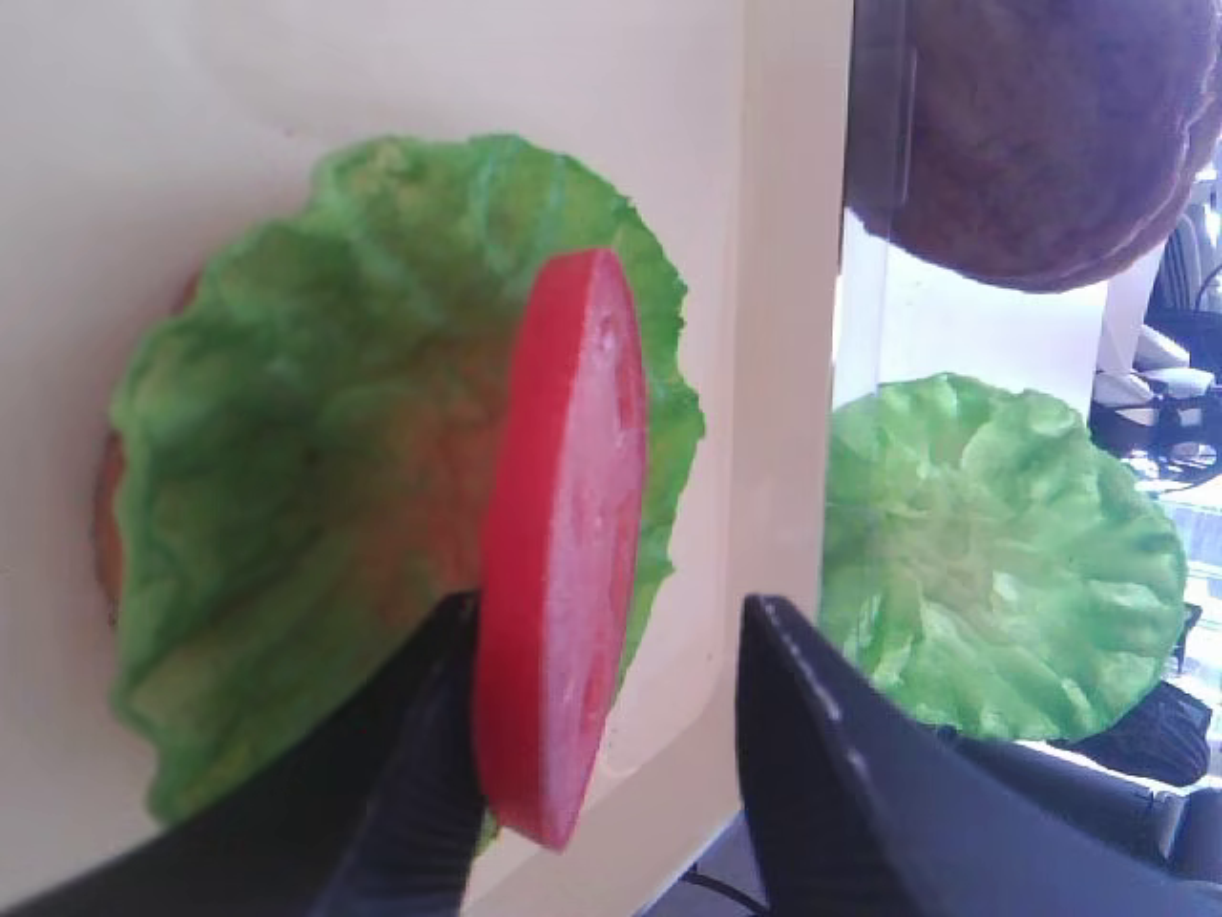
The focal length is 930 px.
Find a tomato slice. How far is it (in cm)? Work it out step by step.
Position in the image: (564, 575)
Edge pixels: (530, 839), (589, 250)
Apparent size = √((589 − 530)² + (839 − 250)²) = 592 px
Real size ≈ 6.9 cm
Distance from the camera = focal length × real size / apparent size = 930 × 6.9 / 592 = 10.8 cm
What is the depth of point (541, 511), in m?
0.097
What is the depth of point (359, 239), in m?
0.126
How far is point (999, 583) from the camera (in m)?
0.287
